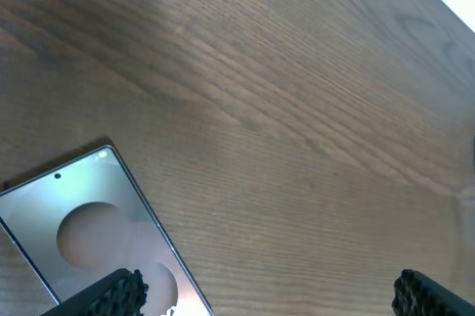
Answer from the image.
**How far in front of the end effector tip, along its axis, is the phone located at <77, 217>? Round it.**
11 cm

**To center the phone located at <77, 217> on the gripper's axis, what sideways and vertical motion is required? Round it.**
13 cm left, 5 cm down

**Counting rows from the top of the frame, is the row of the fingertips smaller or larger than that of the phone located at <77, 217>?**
larger

